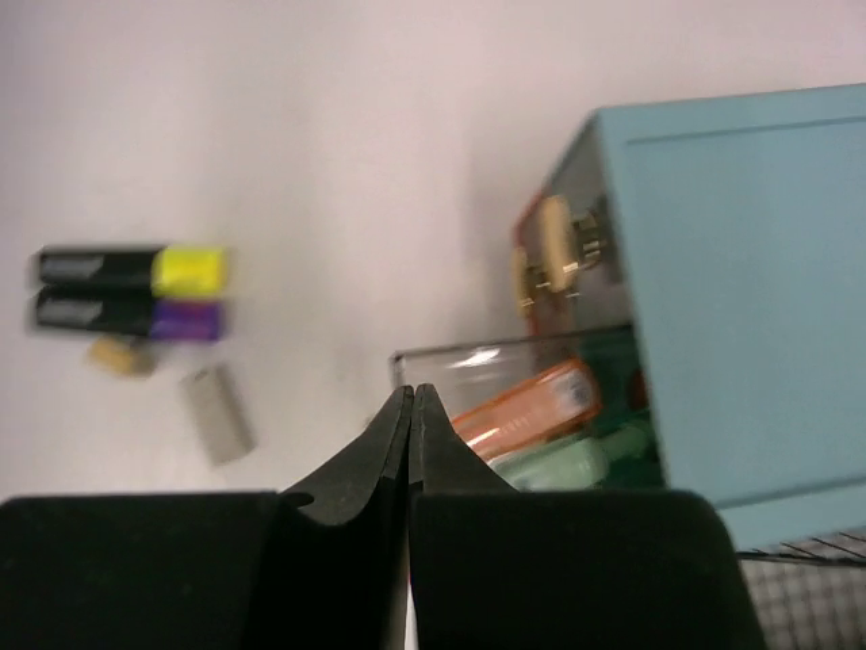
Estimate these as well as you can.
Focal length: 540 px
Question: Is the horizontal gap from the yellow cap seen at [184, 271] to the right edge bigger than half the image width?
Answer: Yes

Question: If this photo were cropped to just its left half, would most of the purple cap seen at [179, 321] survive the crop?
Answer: Yes

